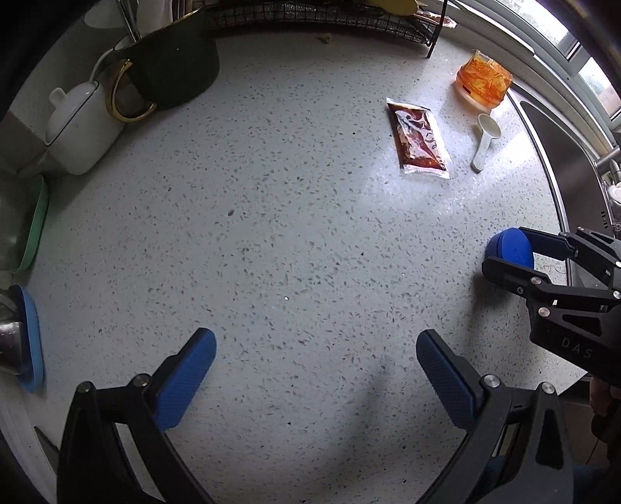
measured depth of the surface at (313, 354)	13.3 centimetres
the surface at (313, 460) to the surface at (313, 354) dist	8.1 centimetres
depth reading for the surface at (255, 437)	11.9 centimetres
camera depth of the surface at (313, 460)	11.7 centimetres
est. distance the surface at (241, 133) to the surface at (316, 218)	9.5 centimetres
